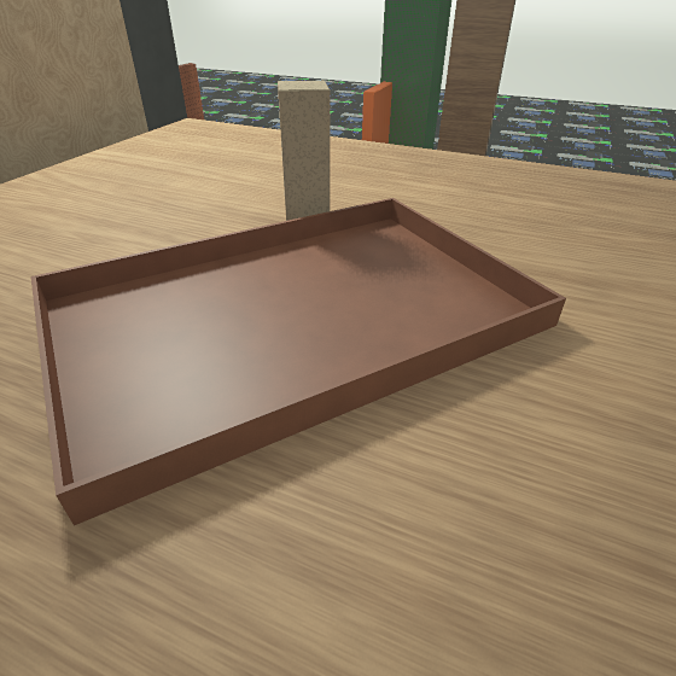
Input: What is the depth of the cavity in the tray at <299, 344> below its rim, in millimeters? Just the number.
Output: 19
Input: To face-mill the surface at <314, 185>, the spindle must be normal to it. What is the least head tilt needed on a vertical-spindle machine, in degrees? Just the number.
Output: 90
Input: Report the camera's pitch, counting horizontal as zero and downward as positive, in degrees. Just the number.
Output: 38
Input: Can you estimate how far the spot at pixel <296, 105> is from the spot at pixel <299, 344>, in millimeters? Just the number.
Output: 198
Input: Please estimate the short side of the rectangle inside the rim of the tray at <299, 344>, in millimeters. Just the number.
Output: 191
